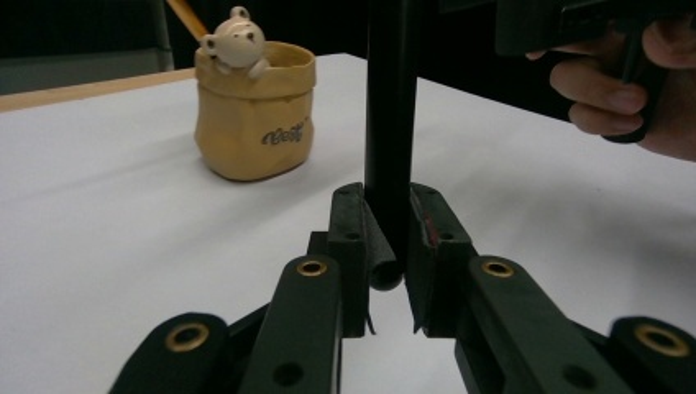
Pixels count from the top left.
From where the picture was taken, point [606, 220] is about 268 mm away.
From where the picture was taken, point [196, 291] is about 169 mm away.
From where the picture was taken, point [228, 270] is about 182 mm away.
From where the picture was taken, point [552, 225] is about 254 mm away.
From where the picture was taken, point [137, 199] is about 219 mm away.
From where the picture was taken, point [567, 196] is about 292 mm away.
